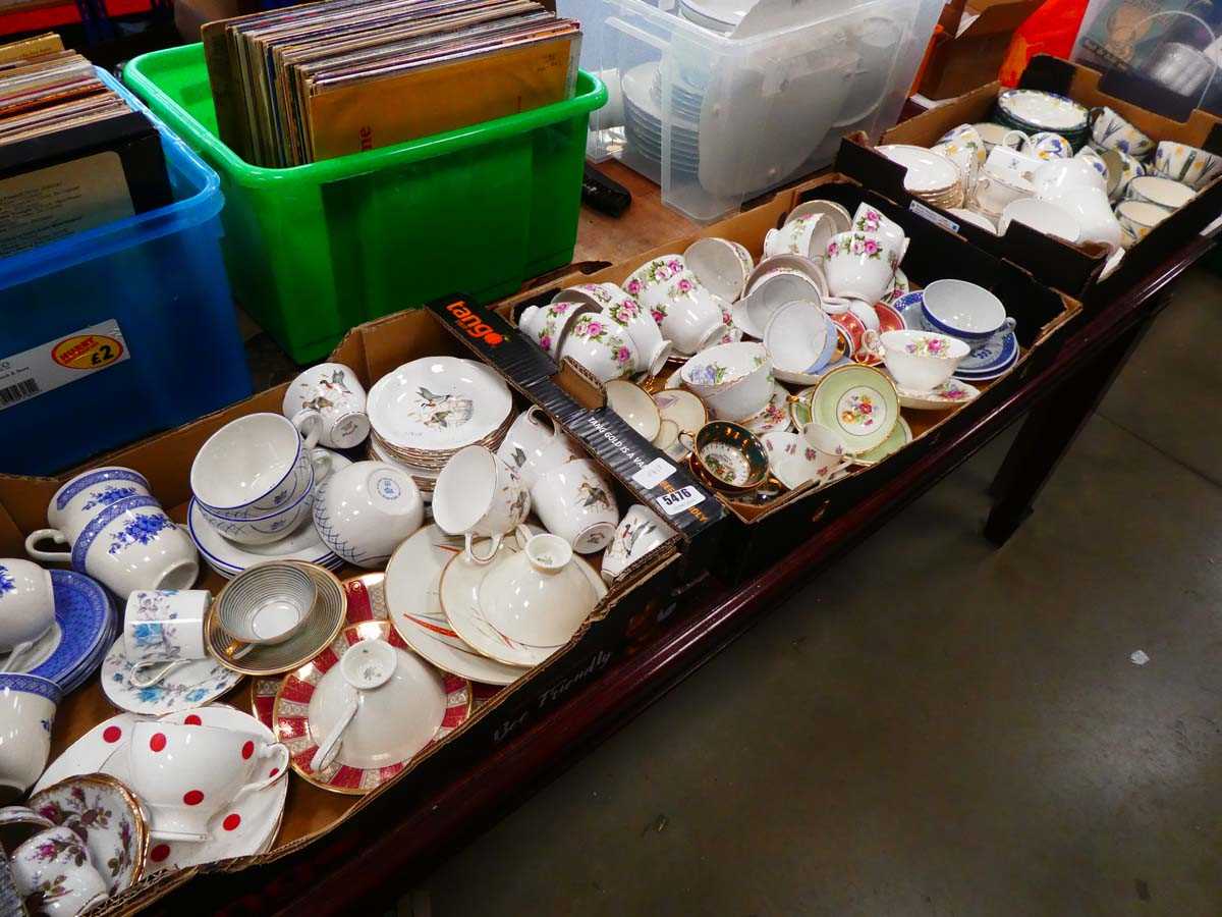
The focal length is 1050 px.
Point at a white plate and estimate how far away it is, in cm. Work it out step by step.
Position in the image: (428, 611)
Edge pixels: (401, 544), (471, 680)
Size in pixels = √((471 - 401)² + (680 - 544)²) = 153 px
Real size ≈ 12.1 cm
Depth = focal length × real size / size in pixels = 1050 × 12.1 / 153 = 83.0 cm
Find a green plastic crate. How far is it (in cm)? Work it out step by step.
Position in the image: (384, 209)
Edge pixels: (226, 206), (574, 216)
Size in pixels = √((574 - 226)² + (216 - 206)²) = 348 px
Real size ≈ 35.0 cm
Depth = focal length × real size / size in pixels = 1050 × 35.0 / 348 = 105.6 cm
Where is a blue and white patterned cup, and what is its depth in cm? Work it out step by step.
Position in the image: (127, 548)
Edge pixels: (25, 539), (198, 555)
Size in pixels = √((198 - 25)² + (555 - 539)²) = 174 px
Real size ≈ 13.4 cm
Depth = focal length × real size / size in pixels = 1050 × 13.4 / 174 = 80.9 cm
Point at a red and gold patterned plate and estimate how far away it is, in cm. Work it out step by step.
Position in the image: (303, 693)
Edge pixels: (276, 735), (464, 679)
Size in pixels = √((464 - 276)² + (735 - 679)²) = 196 px
Real size ≈ 14.6 cm
Depth = focal length × real size / size in pixels = 1050 × 14.6 / 196 = 78.2 cm
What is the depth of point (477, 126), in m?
1.01
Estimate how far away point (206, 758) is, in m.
0.70
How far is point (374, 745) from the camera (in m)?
0.75
